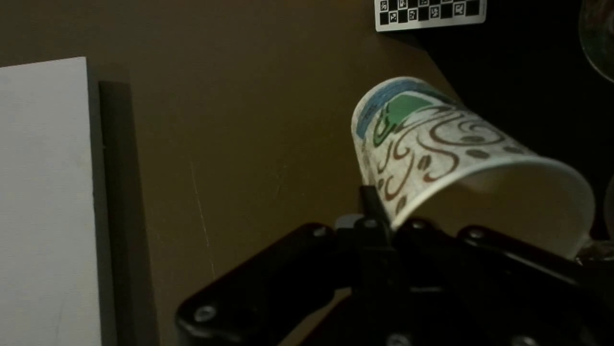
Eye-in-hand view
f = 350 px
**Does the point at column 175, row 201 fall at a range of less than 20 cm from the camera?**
no

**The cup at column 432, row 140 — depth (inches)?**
Its depth is about 5.5 in.

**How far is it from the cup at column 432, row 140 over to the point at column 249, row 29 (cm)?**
Just about 54.2 cm.

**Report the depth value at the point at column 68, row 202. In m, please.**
I'd say 0.362 m.

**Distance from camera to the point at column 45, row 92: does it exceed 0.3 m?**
yes

